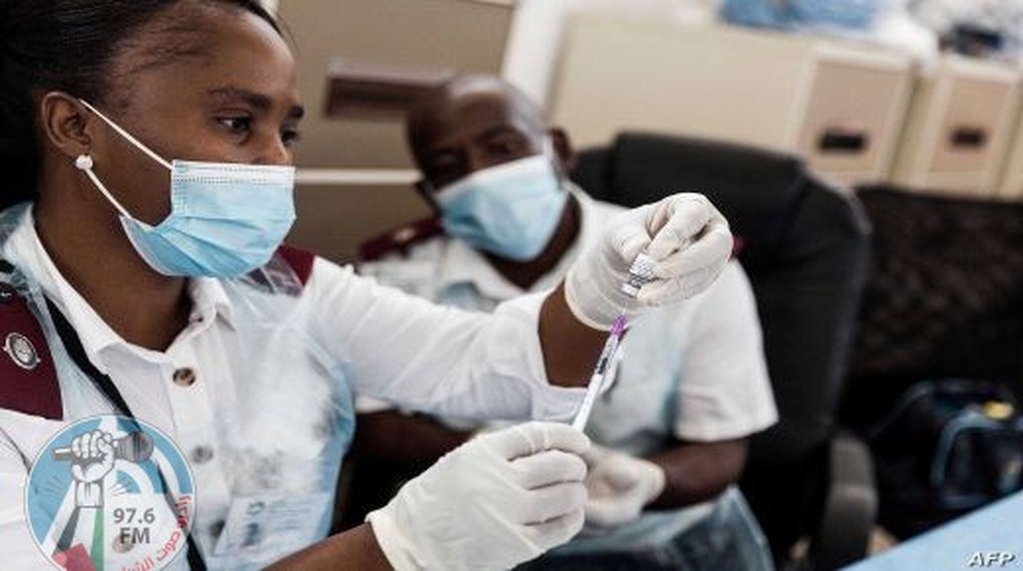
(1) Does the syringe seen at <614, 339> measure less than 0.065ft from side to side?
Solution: Yep.
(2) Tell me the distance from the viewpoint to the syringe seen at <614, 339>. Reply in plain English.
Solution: Measured from the camera, the syringe seen at <614, 339> is 3.8ft away.
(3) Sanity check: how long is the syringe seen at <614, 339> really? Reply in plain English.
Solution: The real-world length of the syringe seen at <614, 339> comes to approximately 0.4ft.
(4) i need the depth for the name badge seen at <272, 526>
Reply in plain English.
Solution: The name badge seen at <272, 526> appears at a camera distance of 4.0ft.
